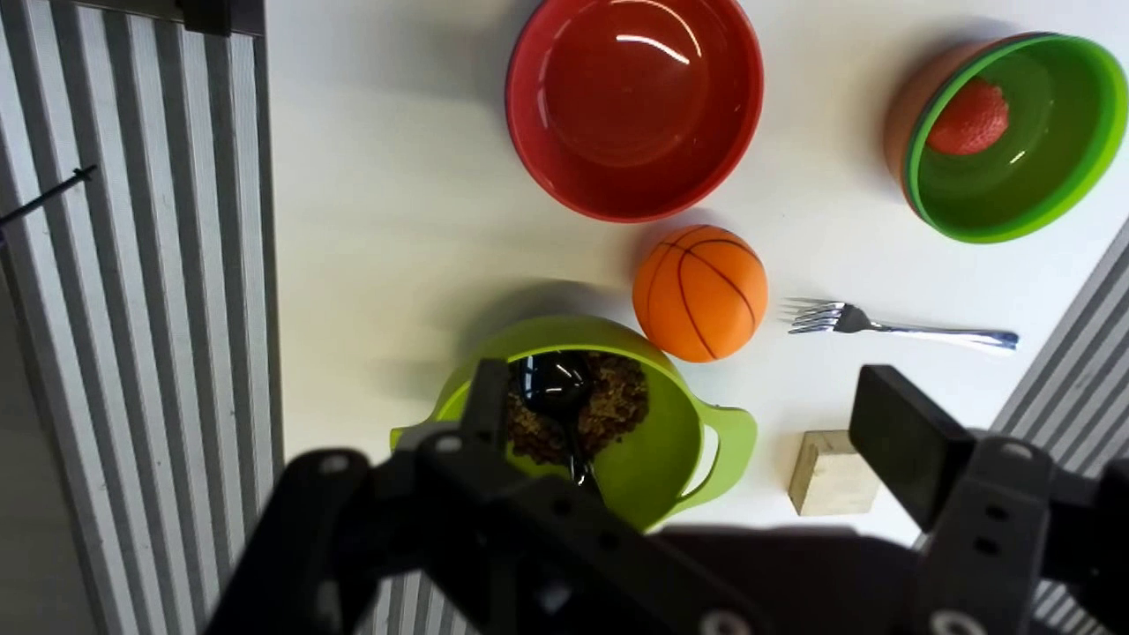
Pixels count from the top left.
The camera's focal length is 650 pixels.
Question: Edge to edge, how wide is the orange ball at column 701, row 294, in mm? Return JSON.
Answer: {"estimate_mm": 86}

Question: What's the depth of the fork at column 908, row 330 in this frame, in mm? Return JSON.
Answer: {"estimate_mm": 505}

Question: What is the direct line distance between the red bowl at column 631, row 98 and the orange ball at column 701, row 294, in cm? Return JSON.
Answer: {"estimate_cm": 12.9}

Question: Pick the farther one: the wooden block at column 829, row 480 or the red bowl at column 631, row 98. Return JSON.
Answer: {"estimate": "wooden block"}

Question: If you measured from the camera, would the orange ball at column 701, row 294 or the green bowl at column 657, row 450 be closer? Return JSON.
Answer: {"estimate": "orange ball"}

